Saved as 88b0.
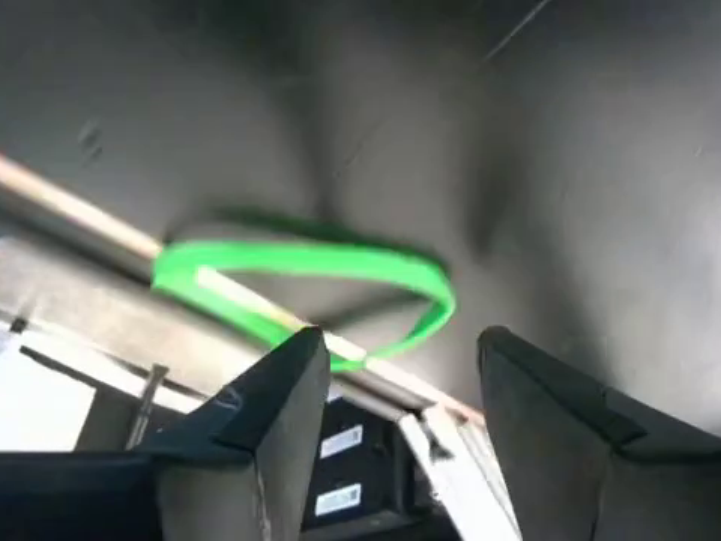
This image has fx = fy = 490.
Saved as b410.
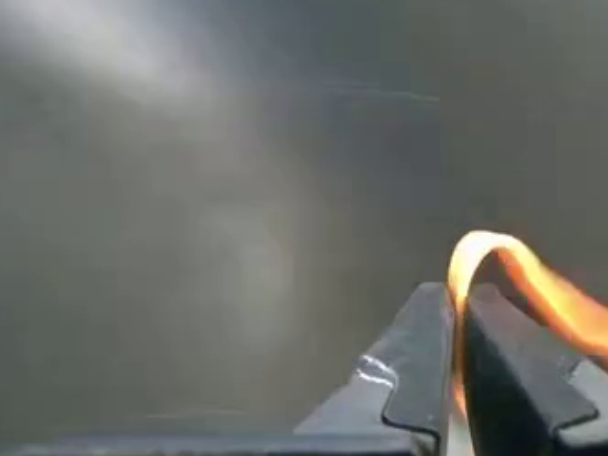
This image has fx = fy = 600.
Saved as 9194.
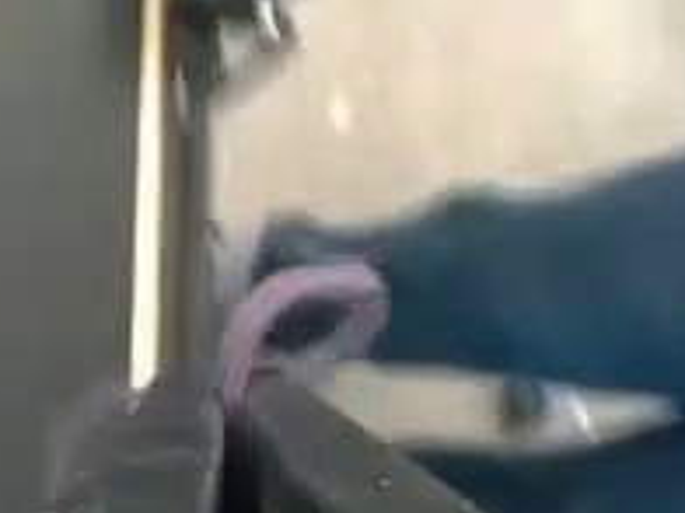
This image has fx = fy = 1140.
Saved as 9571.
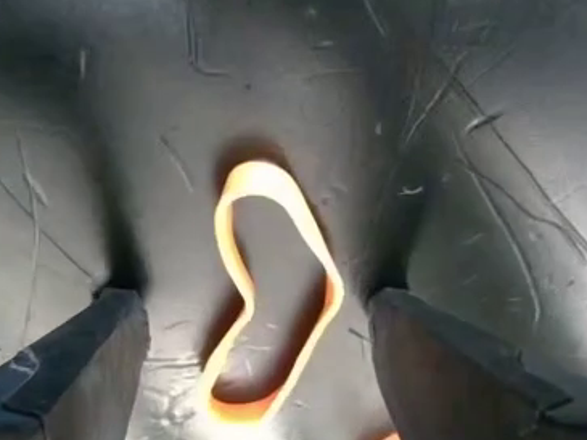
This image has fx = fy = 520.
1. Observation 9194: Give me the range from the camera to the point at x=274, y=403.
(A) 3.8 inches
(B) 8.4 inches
(A)
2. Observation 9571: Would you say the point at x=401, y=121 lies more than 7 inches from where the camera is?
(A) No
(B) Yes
(A)
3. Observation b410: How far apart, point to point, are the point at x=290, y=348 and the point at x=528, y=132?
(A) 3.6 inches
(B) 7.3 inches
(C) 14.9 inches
(A)
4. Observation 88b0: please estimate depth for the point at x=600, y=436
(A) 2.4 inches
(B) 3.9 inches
(A)
